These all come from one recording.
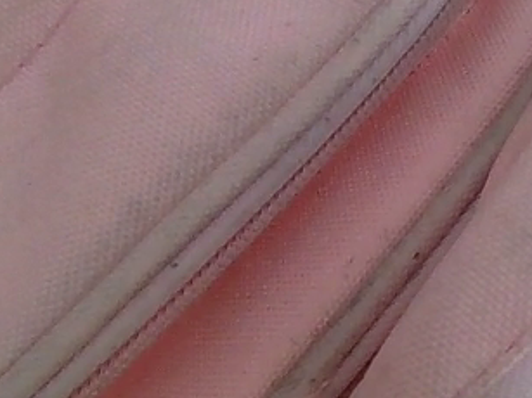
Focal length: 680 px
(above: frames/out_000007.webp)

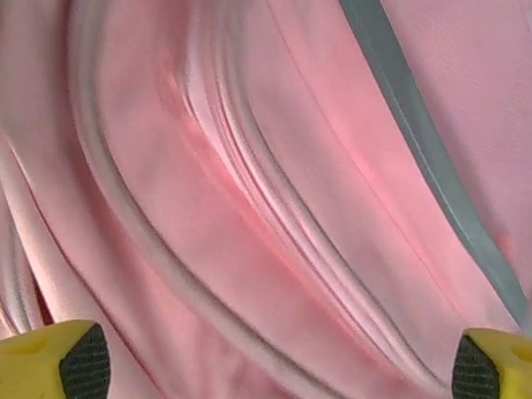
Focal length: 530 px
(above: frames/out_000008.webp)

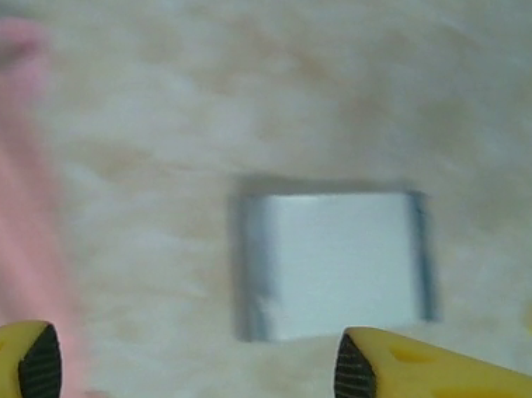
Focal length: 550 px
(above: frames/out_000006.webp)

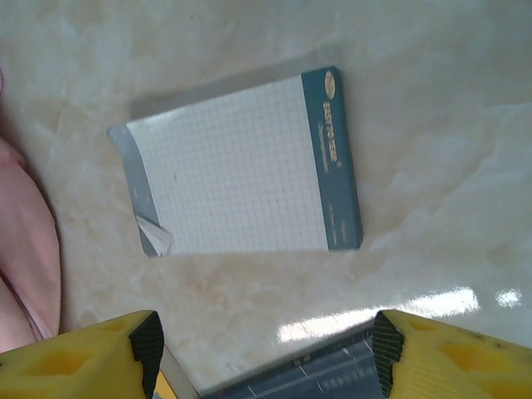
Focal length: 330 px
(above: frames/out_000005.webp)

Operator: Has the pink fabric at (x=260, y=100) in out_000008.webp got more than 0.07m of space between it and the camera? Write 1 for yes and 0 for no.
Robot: 1
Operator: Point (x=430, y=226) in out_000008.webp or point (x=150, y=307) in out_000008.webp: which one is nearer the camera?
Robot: Point (x=150, y=307) in out_000008.webp
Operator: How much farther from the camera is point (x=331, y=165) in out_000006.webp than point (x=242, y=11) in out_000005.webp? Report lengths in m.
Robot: 0.224m
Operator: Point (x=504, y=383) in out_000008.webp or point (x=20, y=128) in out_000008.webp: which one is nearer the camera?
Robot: Point (x=504, y=383) in out_000008.webp
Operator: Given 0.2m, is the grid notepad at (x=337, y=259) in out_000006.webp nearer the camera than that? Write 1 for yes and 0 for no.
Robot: 0
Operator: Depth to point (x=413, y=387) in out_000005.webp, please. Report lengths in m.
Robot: 0.069m
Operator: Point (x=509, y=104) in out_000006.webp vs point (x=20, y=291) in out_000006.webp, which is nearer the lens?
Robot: Point (x=20, y=291) in out_000006.webp
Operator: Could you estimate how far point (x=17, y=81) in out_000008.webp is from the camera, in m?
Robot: 0.146m
